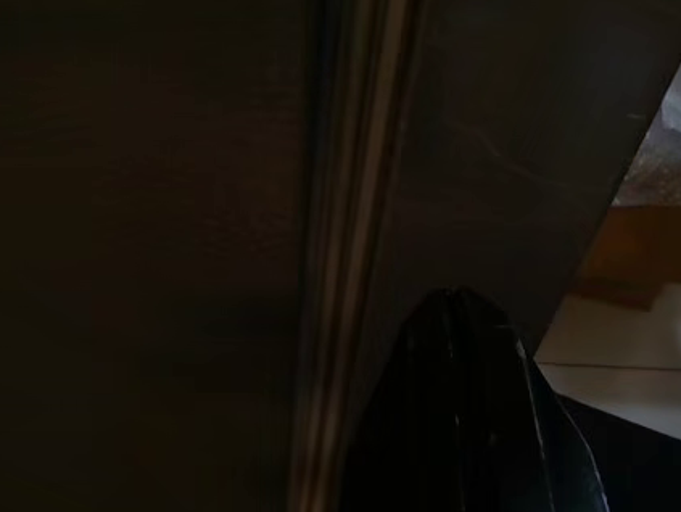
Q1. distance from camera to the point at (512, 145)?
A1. 3.7 inches

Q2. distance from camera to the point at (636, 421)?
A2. 35.3 inches

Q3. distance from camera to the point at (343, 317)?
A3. 4.6 inches

